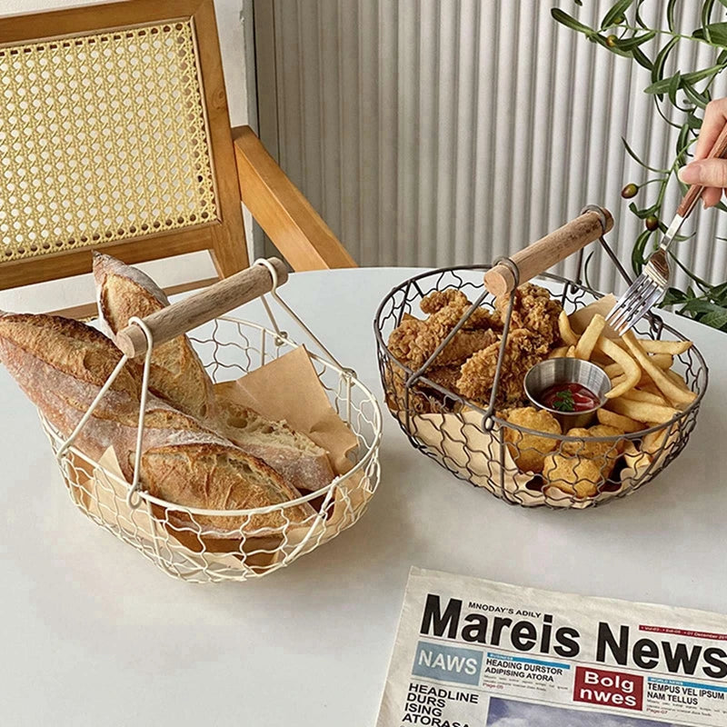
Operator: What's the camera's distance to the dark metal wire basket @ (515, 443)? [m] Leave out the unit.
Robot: 1.156
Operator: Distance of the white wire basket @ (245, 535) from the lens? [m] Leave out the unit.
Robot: 1.100
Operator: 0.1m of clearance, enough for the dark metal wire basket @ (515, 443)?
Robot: no
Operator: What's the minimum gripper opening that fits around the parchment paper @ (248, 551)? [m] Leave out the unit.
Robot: 0.178
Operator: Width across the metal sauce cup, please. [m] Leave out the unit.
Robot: 0.062
